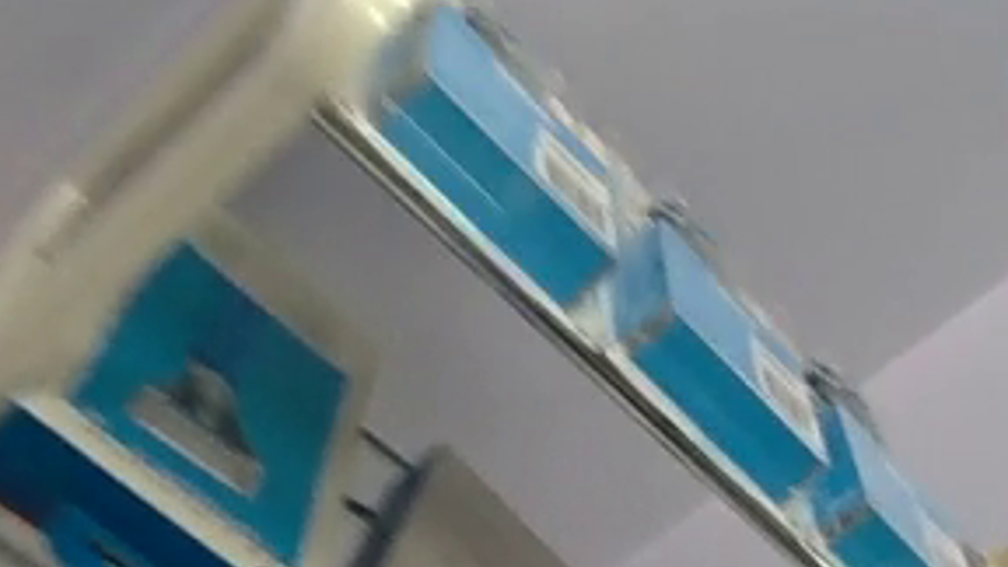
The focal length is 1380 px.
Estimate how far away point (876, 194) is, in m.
0.776
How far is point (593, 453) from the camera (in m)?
0.877
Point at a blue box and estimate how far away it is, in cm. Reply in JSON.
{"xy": [526, 180], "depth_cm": 38.2}
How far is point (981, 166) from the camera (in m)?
0.796
